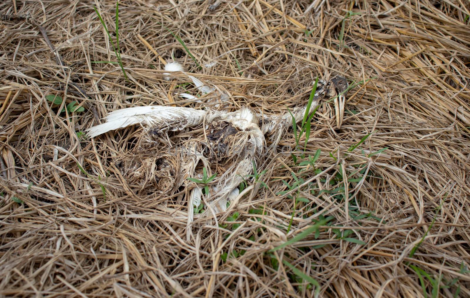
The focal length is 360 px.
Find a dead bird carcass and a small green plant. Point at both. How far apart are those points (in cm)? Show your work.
Dead bird carcass: pixel (211, 140), depth ≈ 65.1 cm
Small green plant: pixel (305, 118), depth ≈ 62.9 cm
Gap in the image plane ≈ 17.0 cm
Depth gap = 65.1 − 62.9 = 2.2 cm
Total distance = √(gap in the image plane² + depth gap²) = √(17.0² + 2.2²) = 17.1 cm
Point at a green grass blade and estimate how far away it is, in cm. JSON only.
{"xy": [112, 42], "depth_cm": 72.2}
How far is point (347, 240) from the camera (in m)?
0.539
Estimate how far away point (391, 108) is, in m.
0.718
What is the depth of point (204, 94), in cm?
74.0
